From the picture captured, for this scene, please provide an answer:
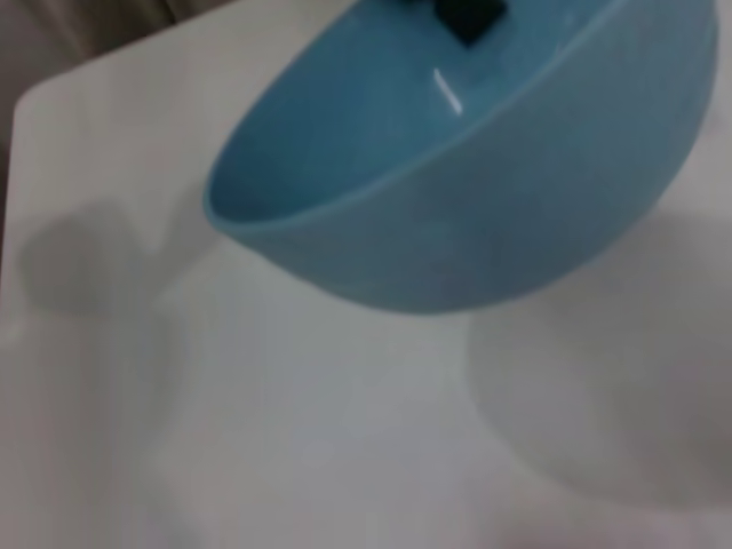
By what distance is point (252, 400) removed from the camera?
328 mm

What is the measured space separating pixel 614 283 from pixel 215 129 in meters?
0.291

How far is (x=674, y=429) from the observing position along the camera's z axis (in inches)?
10.47

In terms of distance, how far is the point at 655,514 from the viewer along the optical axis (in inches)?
9.82

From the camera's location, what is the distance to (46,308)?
41.0 centimetres

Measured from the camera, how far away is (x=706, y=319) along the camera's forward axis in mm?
291

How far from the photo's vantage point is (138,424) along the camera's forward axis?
33.9 centimetres

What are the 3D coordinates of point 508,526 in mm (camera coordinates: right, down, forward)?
(50, 94, 260)

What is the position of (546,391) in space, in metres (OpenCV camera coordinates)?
(0.072, 0.048, 0.289)

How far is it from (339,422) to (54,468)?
0.144m

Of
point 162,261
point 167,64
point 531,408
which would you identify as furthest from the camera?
point 167,64

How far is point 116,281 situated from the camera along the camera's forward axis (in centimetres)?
40.8

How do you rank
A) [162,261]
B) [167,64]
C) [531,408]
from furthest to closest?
[167,64], [162,261], [531,408]

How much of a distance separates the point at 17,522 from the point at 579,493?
25.2 cm

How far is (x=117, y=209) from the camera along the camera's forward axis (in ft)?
1.479

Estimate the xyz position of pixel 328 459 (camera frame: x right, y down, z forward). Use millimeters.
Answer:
(-19, 79, 298)

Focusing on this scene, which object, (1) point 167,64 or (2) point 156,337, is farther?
(1) point 167,64

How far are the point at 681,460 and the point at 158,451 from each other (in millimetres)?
225

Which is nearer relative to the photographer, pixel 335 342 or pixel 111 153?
pixel 335 342

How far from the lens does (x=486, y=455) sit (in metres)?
0.279

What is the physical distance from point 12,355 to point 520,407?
11.22 inches

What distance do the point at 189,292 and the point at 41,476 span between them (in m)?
0.116
